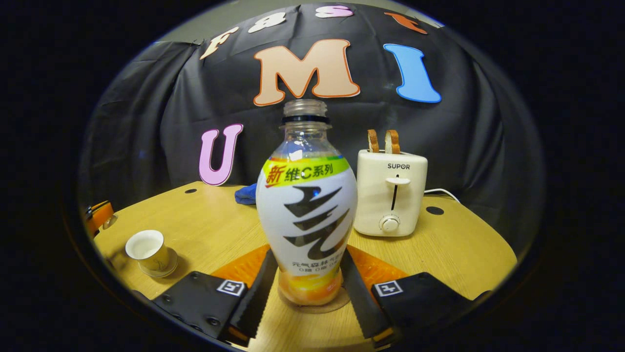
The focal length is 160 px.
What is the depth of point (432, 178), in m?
0.451
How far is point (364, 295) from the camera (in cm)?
6.5
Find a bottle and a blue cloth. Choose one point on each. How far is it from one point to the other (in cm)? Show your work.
Bottle: at (306, 179), depth ≈ 7.3 cm
Blue cloth: at (246, 193), depth ≈ 43.3 cm
Difference in the image plane ≈ 19.8 cm
Depth difference = 43.3 − 7.3 = 36.0 cm
Total distance = √(difference in the image plane² + depth difference²) = √(19.8² + 36.0²) = 41.1 cm
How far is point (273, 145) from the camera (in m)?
0.603
